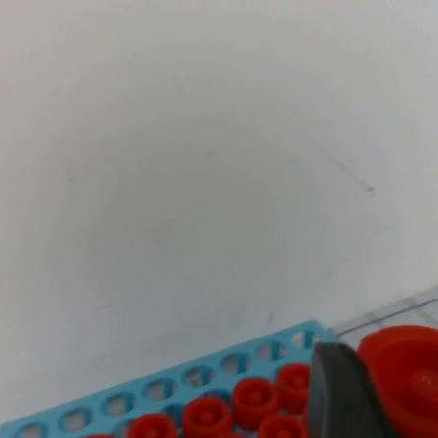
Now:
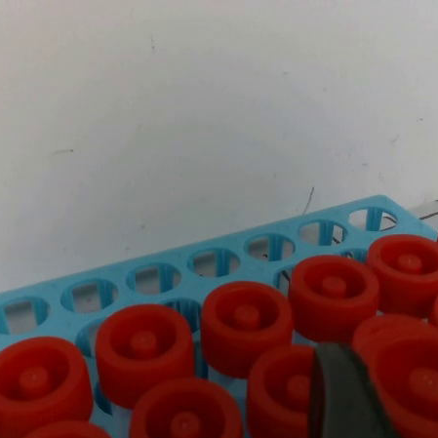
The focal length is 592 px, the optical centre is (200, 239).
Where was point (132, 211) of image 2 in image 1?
[144, 340]
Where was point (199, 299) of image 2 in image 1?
[188, 403]
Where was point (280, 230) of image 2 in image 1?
[245, 350]
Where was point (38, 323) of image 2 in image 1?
[86, 423]
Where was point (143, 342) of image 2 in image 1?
[152, 435]
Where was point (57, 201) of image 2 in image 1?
[94, 338]
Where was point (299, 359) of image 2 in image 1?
out of view
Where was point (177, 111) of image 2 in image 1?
[171, 275]
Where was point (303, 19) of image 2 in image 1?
[250, 211]
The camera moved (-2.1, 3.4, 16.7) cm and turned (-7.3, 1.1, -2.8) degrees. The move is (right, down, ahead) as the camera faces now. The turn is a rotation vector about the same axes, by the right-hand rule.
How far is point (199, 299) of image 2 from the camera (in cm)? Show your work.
Match in image 1: (188, 403)
Lens distortion: small
Corrected for the turn = (188, 403) rotated by (7.3, -1.1, 2.8) degrees = (171, 323)
Parallax in x = 171 − 199 = -28 px
Pixels from centre = 171 − 200 = -29 px
Depth = (focal length × move right − pixels from centre × move ahead) / parallax = (592 × (-2.1) − (-29) × 16.7) / (-28) = (-1243.2 − (-484.3)) / (-28) = -758.9 / (-28) = 27.1 cm
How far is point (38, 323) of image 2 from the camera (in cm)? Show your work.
Match in image 1: (86, 423)
Lens distortion: small
Corrected for the turn = (86, 423) rotated by (7.3, -1.1, 2.8) degrees = (71, 338)
Parallax in x = 71 − 38 = 33 px
Pixels from centre = 71 − 200 = -129 px
Depth = (focal length × move right − pixels from centre × move ahead) / parallax = (592 × (-2.1) − (-129) × 16.7) / 33 = (-1243.2 − (-2154.3)) / 33 = 911.1 / 33 = 27.6 cm
